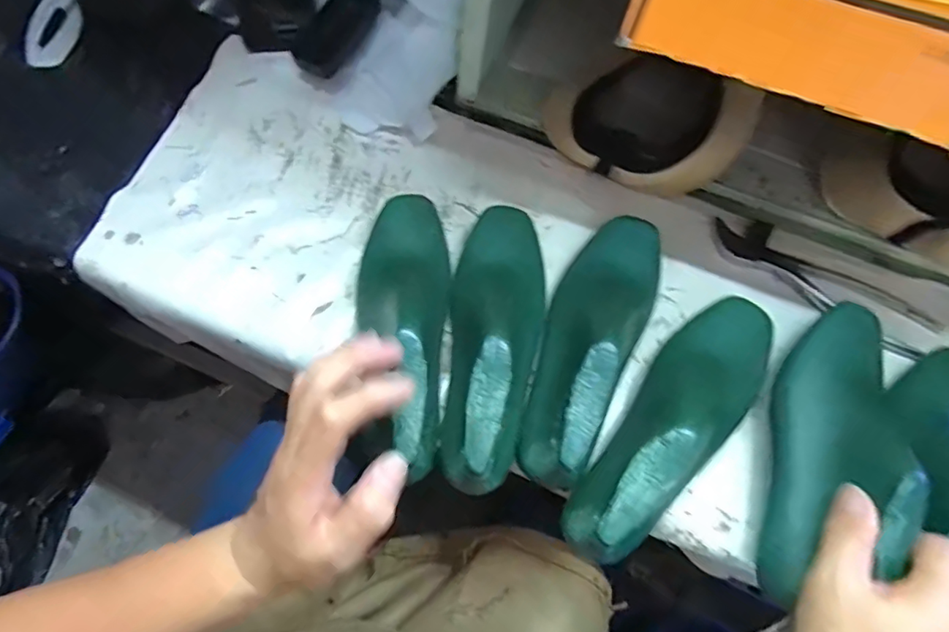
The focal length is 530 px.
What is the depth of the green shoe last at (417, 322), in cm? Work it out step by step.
Edge pixels: (433, 204), (409, 481)
True size ≈ 21.8 cm
Apparent size = √((433 - 409)² + (481 - 204)²) = 278 px
Distance from the camera = focal length × true size / apparent size = 530 × 21.8 / 278 = 41.6 cm
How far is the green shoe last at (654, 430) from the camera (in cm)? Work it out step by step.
Edge pixels: (754, 304), (586, 558)
True size ≈ 22.3 cm
Apparent size = √((754 - 586)² + (558 - 304)²) = 305 px
Distance from the camera = focal length × true size / apparent size = 530 × 22.3 / 305 = 38.8 cm
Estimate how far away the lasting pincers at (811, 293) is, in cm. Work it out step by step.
Edge pixels: (714, 234), (923, 352)
True size ≈ 20.8 cm
Apparent size = √((923 - 714)² + (352 - 234)²) = 240 px
Distance from the camera = focal length × true size / apparent size = 530 × 20.8 / 240 = 45.9 cm
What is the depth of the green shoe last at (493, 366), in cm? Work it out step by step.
Edge pixels: (504, 205), (484, 495)
True size ≈ 22.4 cm
Apparent size = √((504 - 484)² + (495 - 205)²) = 291 px
Distance from the camera = focal length × true size / apparent size = 530 × 22.4 / 291 = 40.8 cm
